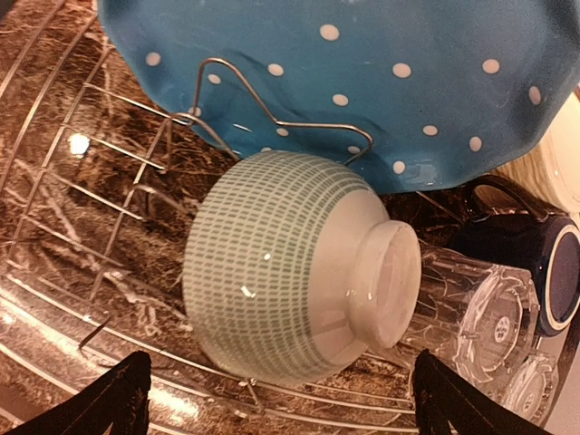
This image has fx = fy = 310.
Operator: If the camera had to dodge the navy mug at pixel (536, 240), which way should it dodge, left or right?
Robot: left
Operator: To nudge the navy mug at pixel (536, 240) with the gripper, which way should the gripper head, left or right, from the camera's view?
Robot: right
